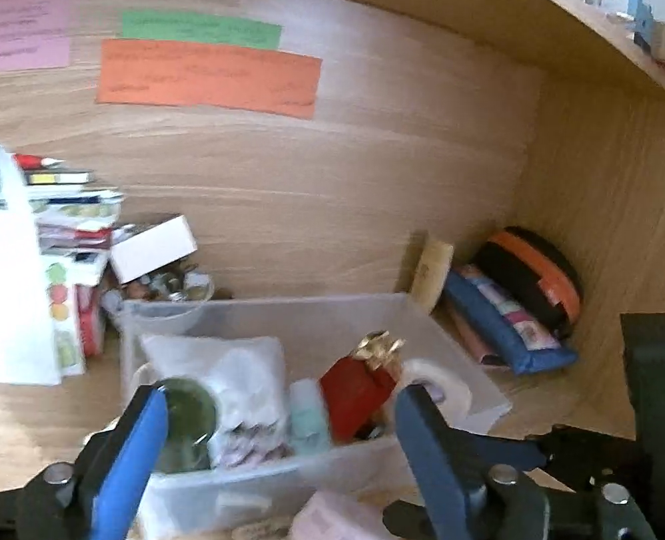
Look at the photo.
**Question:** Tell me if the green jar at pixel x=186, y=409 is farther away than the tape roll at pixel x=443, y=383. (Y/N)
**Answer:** N

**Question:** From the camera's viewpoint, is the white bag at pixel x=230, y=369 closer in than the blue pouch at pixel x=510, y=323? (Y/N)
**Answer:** Y

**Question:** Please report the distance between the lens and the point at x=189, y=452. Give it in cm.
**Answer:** 16.3

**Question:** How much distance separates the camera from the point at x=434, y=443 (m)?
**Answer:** 0.087

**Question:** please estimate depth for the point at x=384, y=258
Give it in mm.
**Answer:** 506

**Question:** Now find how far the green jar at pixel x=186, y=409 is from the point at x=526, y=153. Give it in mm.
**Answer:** 527

